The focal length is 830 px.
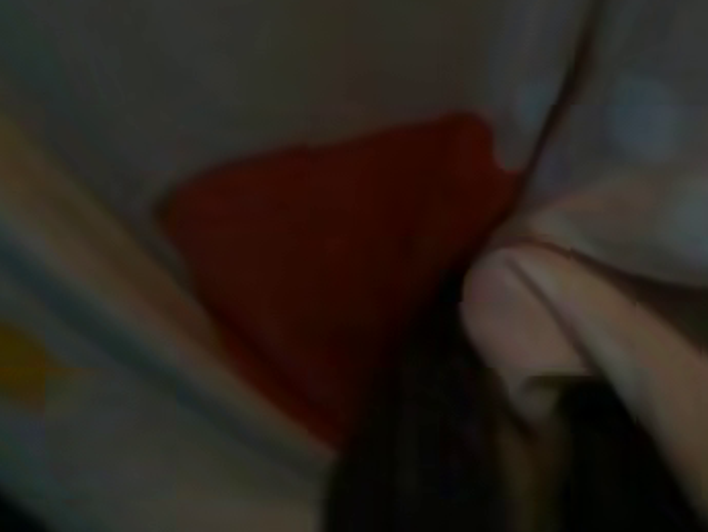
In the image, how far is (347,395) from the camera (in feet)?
0.314

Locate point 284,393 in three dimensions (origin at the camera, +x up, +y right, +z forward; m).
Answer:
(-0.014, -0.008, 0.099)

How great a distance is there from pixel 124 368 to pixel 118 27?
4.2cm

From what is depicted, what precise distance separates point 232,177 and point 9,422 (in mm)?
51

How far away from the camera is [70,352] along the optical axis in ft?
0.344

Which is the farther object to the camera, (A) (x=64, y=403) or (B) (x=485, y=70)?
(A) (x=64, y=403)

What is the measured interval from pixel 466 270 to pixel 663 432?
0.026 metres

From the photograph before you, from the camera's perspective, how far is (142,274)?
96 mm

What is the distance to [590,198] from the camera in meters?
0.076

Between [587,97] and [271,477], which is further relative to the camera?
[271,477]

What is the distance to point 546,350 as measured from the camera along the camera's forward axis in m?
0.077

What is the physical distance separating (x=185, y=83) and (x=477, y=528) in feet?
0.164

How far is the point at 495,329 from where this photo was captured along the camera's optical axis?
3.13 inches

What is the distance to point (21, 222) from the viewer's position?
93 mm

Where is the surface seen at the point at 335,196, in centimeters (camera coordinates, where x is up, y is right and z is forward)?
(0.7, -0.2, 8.7)

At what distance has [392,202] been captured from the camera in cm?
8.6

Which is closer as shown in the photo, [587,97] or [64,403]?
[587,97]

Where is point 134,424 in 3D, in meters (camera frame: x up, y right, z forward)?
(-0.019, -0.027, 0.109)

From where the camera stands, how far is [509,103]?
78mm

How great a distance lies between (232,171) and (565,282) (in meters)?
0.036

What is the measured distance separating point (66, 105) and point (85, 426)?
0.146ft
